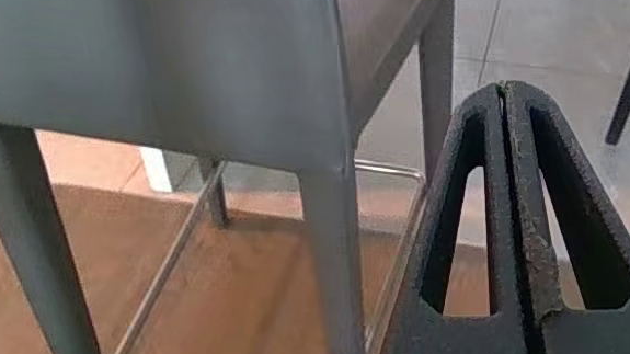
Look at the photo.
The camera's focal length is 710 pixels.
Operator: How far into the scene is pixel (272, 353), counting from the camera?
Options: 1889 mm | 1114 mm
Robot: 1114 mm
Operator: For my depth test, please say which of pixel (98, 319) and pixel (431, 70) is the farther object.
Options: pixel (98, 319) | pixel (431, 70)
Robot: pixel (98, 319)
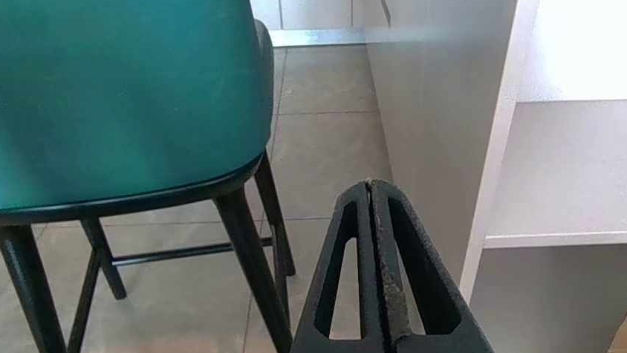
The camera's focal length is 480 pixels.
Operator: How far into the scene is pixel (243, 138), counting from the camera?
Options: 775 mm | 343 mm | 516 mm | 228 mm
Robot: 516 mm
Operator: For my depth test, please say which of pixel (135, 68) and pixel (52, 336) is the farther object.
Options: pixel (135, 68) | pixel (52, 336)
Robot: pixel (52, 336)
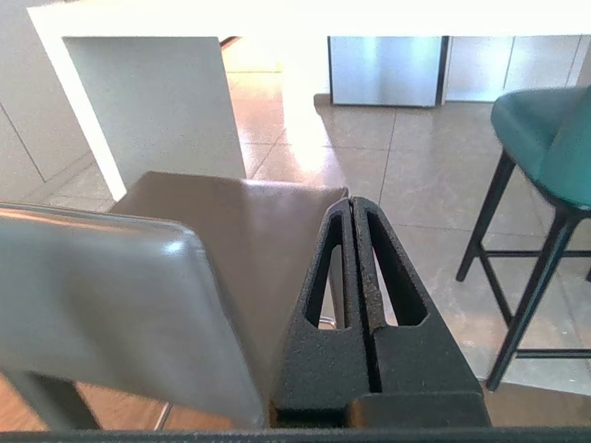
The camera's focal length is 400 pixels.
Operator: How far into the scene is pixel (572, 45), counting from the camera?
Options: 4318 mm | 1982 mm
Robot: 1982 mm
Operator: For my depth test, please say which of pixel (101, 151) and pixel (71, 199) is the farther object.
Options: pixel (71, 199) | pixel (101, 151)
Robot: pixel (71, 199)
